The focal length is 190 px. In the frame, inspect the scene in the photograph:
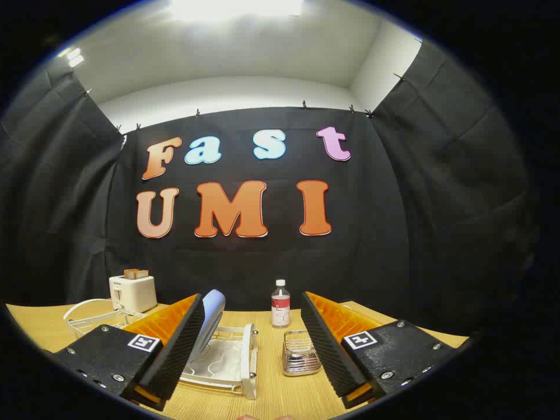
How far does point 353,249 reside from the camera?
33.80 inches

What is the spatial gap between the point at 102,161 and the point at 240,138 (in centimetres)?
90.8

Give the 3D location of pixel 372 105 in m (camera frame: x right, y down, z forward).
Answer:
(0.850, -1.032, 1.280)

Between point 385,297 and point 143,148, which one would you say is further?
point 143,148

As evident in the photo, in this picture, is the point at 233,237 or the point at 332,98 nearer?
the point at 233,237

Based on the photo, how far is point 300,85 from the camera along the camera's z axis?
1.38 metres

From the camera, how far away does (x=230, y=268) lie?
0.79m

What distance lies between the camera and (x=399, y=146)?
0.90 m

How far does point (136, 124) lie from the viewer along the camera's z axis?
1.06m

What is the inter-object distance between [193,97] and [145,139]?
599 mm

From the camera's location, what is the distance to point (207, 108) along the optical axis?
1.16 m

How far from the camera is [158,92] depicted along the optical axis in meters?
1.22

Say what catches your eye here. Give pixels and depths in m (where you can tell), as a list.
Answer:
- rack (248, 364)
- basket (300, 353): 0.260 m
- plate (210, 324)

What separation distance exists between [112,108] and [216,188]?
1817 millimetres

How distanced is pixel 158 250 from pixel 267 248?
54.2 cm

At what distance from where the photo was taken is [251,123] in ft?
3.52

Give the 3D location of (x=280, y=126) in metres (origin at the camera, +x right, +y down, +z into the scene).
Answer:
(0.019, -0.591, 1.078)

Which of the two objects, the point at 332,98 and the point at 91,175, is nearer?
the point at 91,175
